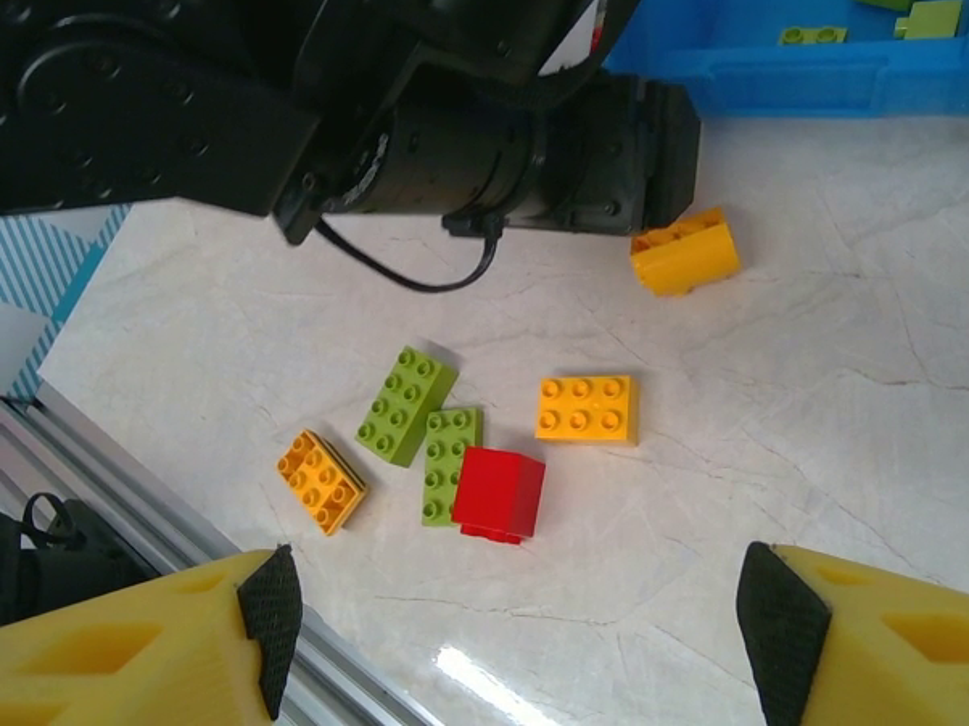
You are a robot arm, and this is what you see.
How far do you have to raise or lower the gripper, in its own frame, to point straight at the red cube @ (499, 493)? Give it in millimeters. 127mm down
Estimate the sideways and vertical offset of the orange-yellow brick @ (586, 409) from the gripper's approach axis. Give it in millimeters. 36mm to the right, 95mm down
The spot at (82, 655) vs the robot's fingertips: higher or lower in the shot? lower
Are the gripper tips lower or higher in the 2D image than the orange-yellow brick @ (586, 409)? lower
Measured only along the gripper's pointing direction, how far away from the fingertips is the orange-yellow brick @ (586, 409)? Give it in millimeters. 197mm
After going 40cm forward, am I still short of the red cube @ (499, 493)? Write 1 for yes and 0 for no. 0
